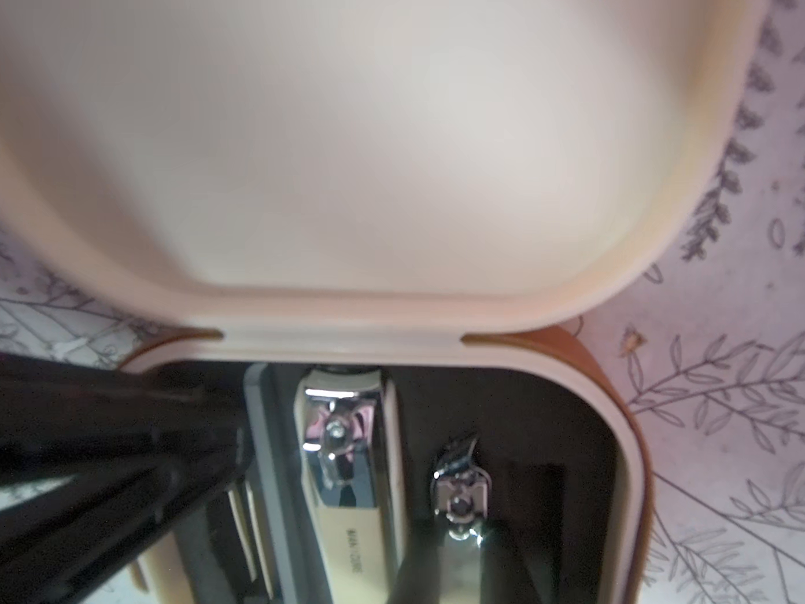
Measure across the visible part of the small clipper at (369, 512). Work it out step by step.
Actual size ~ 2.1 cm
Opposite edges: (311, 519), (403, 509)
Size in the image = sqrt((403 - 311)**2 + (519 - 509)**2) = 93 px
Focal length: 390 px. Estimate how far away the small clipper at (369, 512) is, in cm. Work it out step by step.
Distance from the camera = focal length * actual size / size in the image = 390 * 2.1 / 93 = 8.8 cm
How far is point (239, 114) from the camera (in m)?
0.065
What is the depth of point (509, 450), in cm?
8.7
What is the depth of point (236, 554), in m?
0.099
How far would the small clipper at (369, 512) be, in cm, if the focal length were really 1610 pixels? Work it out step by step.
Distance from the camera = focal length * actual size / size in the image = 1610 * 2.1 / 93 = 36.4 cm
